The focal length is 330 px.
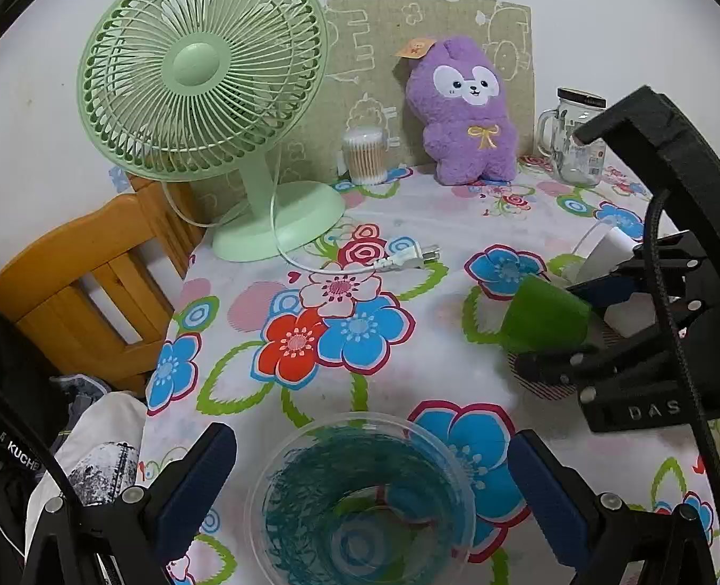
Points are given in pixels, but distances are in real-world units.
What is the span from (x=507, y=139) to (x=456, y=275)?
0.243 metres

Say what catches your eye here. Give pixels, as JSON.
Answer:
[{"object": "teal-scribbled clear cup", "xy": [361, 515]}]

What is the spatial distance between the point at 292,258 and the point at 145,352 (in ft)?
1.509

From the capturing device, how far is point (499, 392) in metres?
0.181

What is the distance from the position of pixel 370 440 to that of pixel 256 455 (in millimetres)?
102

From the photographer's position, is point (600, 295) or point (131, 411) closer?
point (600, 295)

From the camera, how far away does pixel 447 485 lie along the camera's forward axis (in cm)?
8.9

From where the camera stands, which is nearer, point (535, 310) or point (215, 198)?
point (535, 310)

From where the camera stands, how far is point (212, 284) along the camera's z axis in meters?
0.325

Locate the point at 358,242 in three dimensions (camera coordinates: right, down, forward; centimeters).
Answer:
(-0.2, -5.1, 33.2)

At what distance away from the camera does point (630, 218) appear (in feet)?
1.006

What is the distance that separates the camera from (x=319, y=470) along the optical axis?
12.1 cm

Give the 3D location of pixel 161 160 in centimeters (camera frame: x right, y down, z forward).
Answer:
(-16.6, -11.7, 22.3)

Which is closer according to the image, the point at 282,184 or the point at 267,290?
the point at 267,290

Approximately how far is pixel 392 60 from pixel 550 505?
496 mm

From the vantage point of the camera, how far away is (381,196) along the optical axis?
409 mm

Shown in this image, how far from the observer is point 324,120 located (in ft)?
1.373

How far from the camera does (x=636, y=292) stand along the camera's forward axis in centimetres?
14.8
